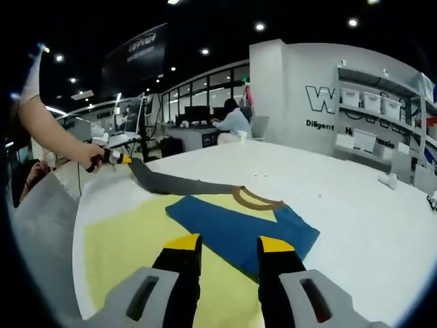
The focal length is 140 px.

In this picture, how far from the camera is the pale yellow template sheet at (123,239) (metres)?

0.21

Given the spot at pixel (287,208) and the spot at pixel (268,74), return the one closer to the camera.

spot at pixel (287,208)

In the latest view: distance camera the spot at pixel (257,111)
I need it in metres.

2.55

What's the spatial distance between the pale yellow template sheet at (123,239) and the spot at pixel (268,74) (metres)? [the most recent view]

2.87

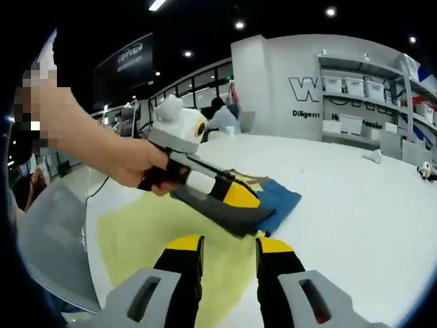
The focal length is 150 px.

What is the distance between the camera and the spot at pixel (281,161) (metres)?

0.53

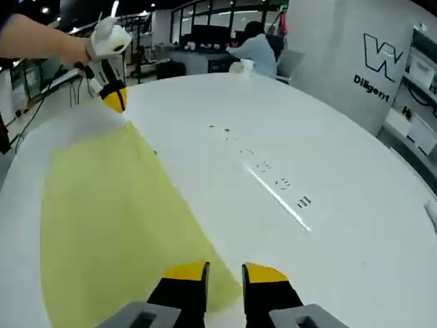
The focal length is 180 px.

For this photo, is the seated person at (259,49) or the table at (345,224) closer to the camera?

table

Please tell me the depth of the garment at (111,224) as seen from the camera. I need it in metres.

0.17

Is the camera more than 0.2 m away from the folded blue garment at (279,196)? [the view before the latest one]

Yes

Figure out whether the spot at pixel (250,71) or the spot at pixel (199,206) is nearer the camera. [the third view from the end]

spot at pixel (199,206)

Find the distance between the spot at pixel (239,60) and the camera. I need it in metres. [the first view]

2.94

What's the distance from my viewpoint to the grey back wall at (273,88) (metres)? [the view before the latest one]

2.33

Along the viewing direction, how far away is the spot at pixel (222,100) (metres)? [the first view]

3.92

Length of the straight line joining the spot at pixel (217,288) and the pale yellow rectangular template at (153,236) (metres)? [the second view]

0.16

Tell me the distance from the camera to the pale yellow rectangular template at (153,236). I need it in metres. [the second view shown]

0.23

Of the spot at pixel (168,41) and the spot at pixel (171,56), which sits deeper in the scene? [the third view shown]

spot at pixel (168,41)

